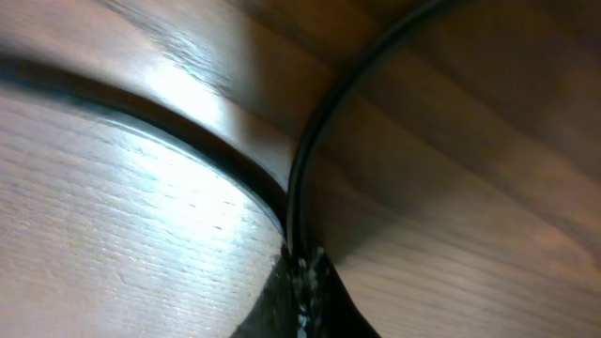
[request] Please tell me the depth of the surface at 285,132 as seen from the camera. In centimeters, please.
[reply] The surface at 285,132 sits about 7.1 centimeters away.
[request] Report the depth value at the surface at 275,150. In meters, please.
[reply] The camera is 0.073 meters from the surface at 275,150.
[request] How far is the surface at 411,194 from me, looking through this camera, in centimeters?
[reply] Somewhere near 8.1 centimeters.
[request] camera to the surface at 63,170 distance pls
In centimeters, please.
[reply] Depth: 7.7 centimeters.
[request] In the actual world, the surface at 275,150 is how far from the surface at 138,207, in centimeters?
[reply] My estimate is 4.3 centimeters.
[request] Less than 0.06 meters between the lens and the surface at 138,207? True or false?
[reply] False
